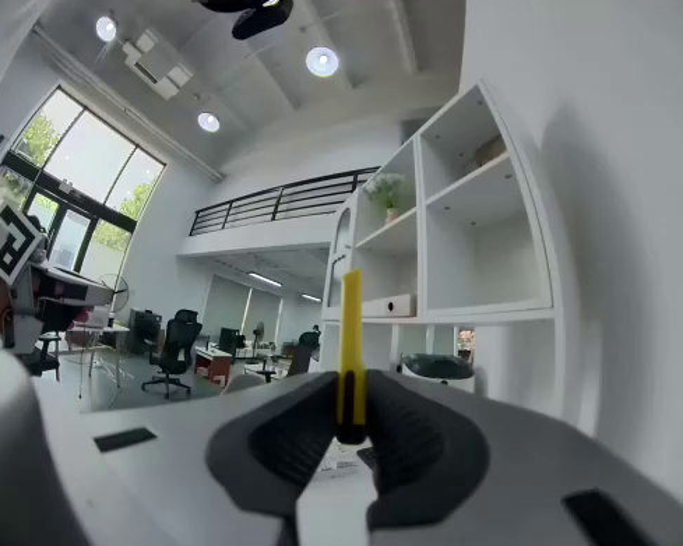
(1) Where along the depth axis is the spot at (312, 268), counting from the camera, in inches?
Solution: Roughly 193.1 in from the viewpoint.
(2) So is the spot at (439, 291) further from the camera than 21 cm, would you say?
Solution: Yes
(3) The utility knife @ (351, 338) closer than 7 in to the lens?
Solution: Yes
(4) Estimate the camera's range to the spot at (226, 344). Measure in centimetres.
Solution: Maybe 561.7 cm.
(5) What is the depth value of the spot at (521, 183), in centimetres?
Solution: That's 28.4 cm.
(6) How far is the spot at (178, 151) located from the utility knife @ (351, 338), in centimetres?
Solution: That's roughly 670.1 cm.
